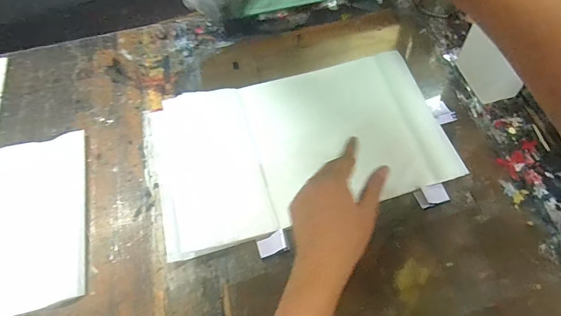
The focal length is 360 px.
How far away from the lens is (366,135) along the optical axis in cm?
52.5

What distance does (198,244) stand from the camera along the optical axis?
0.469 metres

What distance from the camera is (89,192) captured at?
539 mm

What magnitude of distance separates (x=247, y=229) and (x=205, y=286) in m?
0.085

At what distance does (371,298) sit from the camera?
2.019 ft

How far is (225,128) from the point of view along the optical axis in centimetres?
56.9

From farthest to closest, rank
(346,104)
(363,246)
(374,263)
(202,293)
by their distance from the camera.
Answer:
(374,263), (346,104), (202,293), (363,246)

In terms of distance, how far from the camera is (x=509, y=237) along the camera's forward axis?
45.1 centimetres

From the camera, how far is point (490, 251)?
1.465ft

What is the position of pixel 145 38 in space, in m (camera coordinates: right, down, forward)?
(-0.243, -0.218, 0.682)

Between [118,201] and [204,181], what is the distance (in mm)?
124

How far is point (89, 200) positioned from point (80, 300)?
0.437 ft

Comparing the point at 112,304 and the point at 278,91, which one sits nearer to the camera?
the point at 112,304

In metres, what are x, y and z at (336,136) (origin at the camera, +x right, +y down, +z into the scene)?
(0.083, -0.031, 0.530)

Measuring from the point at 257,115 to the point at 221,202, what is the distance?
0.153 meters

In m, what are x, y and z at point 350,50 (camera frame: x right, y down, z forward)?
(0.124, -0.189, 0.628)

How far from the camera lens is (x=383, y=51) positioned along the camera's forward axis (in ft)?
2.017

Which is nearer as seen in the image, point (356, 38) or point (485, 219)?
point (485, 219)

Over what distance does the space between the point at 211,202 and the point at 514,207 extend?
1.342 ft

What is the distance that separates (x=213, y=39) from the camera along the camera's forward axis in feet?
2.189

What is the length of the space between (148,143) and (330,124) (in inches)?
10.97

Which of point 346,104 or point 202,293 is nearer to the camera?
point 202,293

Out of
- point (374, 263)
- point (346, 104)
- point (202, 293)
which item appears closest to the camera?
point (202, 293)
